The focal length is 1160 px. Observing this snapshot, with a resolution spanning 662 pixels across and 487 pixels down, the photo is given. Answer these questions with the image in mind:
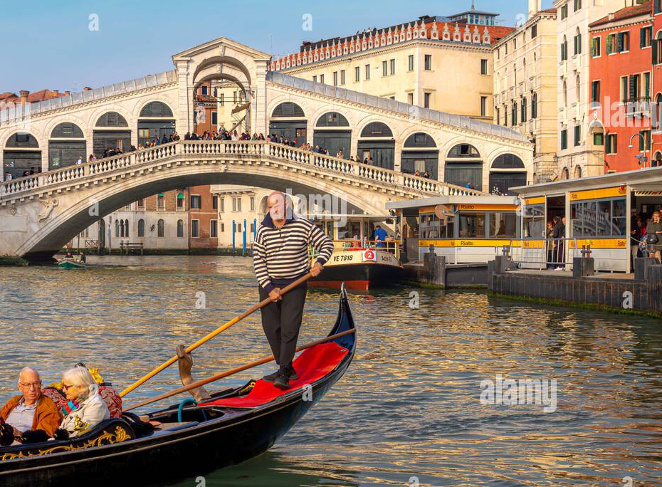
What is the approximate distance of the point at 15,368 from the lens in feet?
42.4

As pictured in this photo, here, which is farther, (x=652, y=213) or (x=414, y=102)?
(x=414, y=102)

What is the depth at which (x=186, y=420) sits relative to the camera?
770cm

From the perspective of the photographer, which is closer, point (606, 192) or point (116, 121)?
point (606, 192)

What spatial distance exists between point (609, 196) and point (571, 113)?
833 inches

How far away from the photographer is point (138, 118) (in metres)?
43.6

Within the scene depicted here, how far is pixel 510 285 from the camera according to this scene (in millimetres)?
23859

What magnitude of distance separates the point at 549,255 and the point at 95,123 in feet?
76.9

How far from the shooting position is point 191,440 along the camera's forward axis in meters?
7.10

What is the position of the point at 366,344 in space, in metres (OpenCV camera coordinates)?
(0.48, 1.34, 15.44)

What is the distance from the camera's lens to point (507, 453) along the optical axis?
8294mm

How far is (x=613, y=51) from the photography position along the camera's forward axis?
3868 cm

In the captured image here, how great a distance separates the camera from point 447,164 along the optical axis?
44027 mm

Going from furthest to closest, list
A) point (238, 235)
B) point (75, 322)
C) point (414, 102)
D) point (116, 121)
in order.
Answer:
point (238, 235) → point (414, 102) → point (116, 121) → point (75, 322)

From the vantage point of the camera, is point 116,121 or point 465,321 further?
point 116,121

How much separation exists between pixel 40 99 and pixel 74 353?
56925mm

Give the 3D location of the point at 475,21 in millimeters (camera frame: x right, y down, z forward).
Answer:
(7352, -11258, 59228)

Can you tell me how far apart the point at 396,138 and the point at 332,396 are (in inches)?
1340

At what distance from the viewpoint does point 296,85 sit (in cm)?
4457

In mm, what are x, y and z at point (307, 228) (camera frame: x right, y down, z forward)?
(-176, -113, 8592)

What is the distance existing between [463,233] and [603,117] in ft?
40.5

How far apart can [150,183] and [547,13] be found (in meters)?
16.3

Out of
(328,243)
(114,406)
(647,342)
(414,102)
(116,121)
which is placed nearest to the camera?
(114,406)
